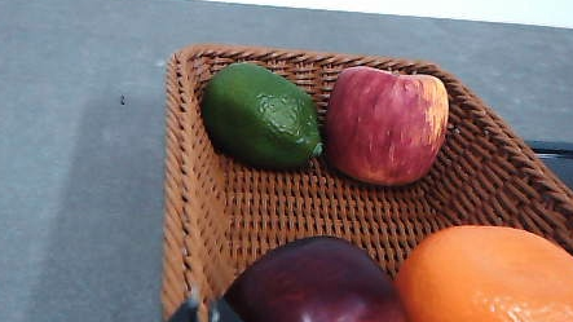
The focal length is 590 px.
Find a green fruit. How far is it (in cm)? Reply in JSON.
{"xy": [260, 118], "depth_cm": 34.9}
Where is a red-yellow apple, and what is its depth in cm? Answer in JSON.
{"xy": [387, 118], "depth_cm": 33.2}
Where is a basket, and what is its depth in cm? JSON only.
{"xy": [228, 210], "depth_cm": 33.5}
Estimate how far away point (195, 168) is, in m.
0.28
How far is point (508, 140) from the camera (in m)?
0.33
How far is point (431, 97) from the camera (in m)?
0.34
